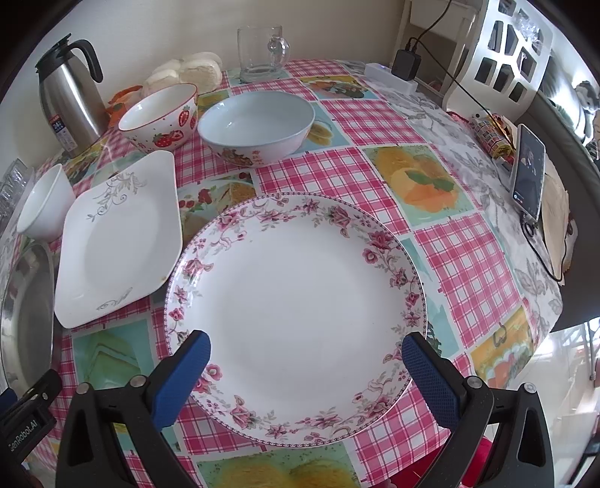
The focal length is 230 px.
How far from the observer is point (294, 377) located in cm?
14.5

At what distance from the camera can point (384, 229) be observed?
167mm

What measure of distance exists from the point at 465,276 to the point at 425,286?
54 mm

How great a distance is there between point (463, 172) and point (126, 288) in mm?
421

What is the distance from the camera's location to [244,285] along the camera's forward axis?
0.169m

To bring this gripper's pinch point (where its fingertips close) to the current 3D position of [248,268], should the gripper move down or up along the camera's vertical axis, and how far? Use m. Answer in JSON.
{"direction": "up", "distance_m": 0.034}

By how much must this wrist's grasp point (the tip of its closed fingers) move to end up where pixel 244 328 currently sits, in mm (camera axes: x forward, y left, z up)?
(27, 44, -9)

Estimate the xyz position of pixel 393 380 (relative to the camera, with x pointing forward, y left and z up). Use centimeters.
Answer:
(13.2, -5.9, -7.7)

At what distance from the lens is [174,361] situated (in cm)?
7.4

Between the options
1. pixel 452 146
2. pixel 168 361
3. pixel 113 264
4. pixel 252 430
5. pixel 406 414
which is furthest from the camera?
pixel 452 146

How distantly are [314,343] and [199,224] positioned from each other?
144 mm

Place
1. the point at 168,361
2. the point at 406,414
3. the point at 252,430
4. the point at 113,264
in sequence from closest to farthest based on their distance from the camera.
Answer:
the point at 168,361, the point at 252,430, the point at 406,414, the point at 113,264

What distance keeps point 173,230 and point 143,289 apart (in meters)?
0.054

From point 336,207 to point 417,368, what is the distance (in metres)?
0.132

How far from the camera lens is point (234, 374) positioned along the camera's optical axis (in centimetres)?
14.2

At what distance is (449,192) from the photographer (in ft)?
0.762

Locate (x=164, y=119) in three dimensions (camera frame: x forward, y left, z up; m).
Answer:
(0.181, 0.153, 0.159)

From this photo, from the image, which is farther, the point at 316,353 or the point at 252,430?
the point at 316,353

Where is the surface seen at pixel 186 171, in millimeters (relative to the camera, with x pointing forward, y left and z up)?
(222, 133, 106)

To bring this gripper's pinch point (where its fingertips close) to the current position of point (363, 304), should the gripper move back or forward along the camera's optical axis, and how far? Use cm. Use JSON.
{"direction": "forward", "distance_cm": 3.9}

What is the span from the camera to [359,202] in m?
0.213

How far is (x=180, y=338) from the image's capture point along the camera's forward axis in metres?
0.134

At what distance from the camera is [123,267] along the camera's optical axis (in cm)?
16.7

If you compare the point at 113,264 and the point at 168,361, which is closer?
the point at 168,361

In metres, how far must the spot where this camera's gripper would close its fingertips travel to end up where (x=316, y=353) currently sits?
0.036

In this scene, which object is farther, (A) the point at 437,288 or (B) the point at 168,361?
(A) the point at 437,288

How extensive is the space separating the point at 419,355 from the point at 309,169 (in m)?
0.205
